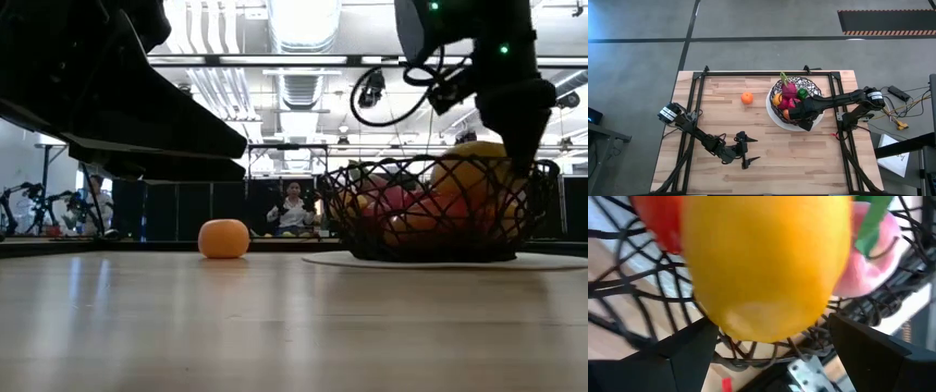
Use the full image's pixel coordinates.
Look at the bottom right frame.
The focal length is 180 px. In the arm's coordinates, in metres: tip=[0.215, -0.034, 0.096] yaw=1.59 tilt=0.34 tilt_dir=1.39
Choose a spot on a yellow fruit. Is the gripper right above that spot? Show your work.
Yellow fruit: pixel (767, 261)
Going straight down, the gripper lands at: (739, 274)
Offset right in the image ≈ -0.017 m (as if seen from straight overhead; perspective puts the point's pixel right of the landing spot)
Offset up in the image ≈ 0.046 m
Image right, in the arm's axes = (cos(yaw), sin(yaw)) = (cos(1.59), sin(1.59)) = (-0.019, 1.000)
Image up, in the arm's axes = (-sin(yaw), cos(yaw)) = (-1.000, -0.019)
Move = offset right * image right + offset up * image up = -0.017 * (-0.019, 1.000) + 0.046 * (-1.000, -0.019) = (-0.046, -0.018) m
New position = tip + move = (0.215, -0.034) + (-0.046, -0.018) = (0.169, -0.052) m
Distance to move = sqrt((-0.046)^2 + (-0.018)^2) = 0.049 m
Lined up (within 0.02 m)? 0.049 >= 0.02, so no
